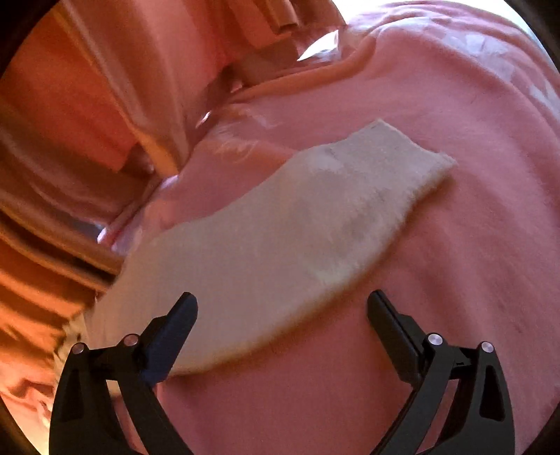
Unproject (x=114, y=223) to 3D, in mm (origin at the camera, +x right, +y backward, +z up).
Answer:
(-336, -329, 19)

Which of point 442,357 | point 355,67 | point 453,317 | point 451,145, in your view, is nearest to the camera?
point 442,357

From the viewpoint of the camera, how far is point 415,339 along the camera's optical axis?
63 mm

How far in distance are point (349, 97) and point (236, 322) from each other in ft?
0.775

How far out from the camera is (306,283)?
0.110 meters

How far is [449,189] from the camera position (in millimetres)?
105

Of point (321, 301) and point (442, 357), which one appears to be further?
point (321, 301)

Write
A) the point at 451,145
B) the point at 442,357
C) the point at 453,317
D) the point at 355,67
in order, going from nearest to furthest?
the point at 442,357, the point at 453,317, the point at 451,145, the point at 355,67

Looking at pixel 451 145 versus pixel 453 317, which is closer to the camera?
pixel 453 317

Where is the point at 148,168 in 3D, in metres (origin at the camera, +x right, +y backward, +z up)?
(-0.263, -0.346, 0.125)

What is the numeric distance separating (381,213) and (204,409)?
163mm

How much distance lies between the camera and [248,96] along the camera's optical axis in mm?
306

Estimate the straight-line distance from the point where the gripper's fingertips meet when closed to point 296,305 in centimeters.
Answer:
2.3

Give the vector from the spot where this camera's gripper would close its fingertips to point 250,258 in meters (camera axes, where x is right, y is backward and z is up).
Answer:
(-0.022, -0.003, 0.020)

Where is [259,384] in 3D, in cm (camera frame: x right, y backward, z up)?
(-1.4, -9.6, -8.3)

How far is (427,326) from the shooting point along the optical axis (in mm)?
79

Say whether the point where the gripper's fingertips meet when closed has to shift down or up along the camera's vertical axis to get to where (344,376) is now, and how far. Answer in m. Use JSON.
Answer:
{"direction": "down", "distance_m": 0.032}

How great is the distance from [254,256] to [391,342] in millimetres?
91

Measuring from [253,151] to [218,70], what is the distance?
290 millimetres

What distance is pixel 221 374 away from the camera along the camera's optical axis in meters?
0.106

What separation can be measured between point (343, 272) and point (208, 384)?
108 mm

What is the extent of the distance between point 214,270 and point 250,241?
0.106 ft

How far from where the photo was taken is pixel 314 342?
0.099 m

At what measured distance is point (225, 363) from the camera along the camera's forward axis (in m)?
0.108

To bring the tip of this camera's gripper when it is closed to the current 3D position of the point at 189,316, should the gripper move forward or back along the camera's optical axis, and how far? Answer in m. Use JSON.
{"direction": "back", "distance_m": 0.033}

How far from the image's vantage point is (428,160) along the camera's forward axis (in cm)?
11.2
